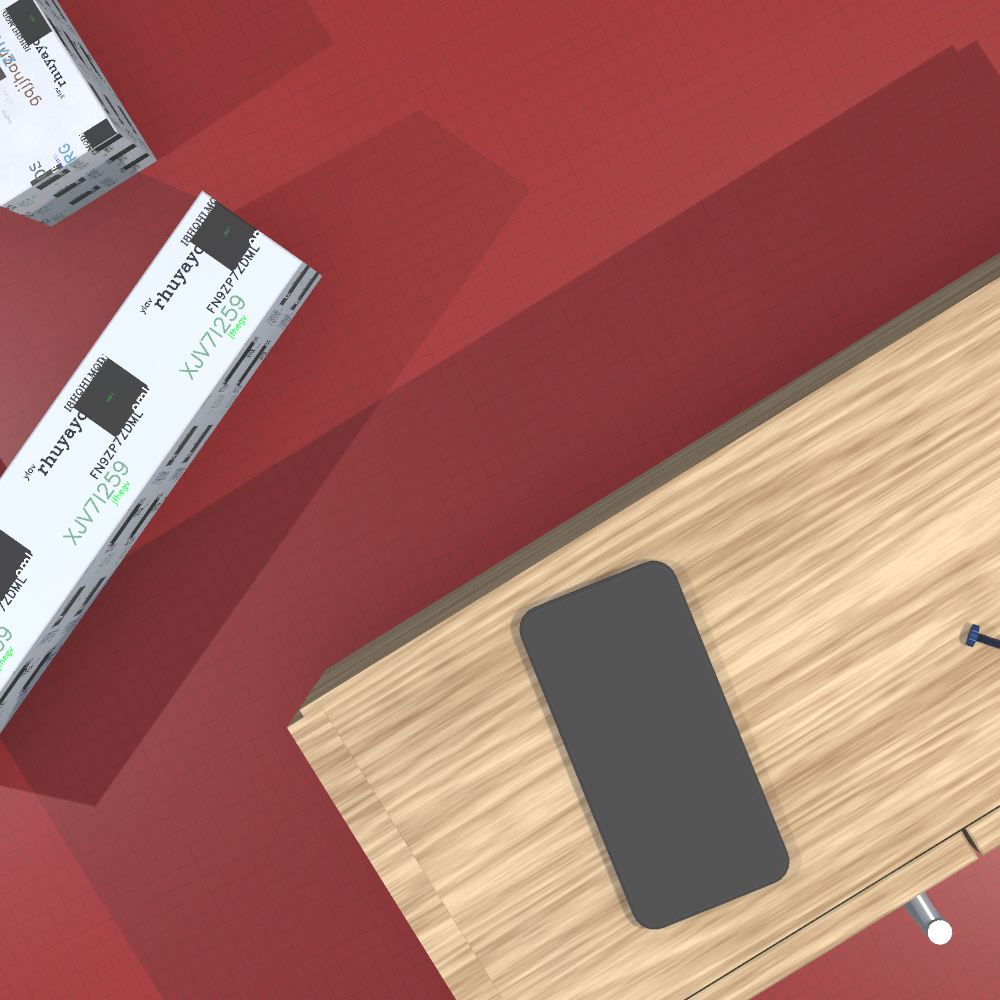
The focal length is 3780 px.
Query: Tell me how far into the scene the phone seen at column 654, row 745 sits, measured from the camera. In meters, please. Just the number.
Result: 1.61
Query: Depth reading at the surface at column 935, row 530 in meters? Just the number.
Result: 1.61
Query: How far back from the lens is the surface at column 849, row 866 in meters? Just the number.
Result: 1.62
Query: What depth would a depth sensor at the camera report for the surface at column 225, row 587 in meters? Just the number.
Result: 1.86
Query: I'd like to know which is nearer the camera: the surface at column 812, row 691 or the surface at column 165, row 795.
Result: surface at column 812, row 691
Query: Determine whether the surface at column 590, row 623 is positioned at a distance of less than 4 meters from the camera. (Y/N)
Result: Y
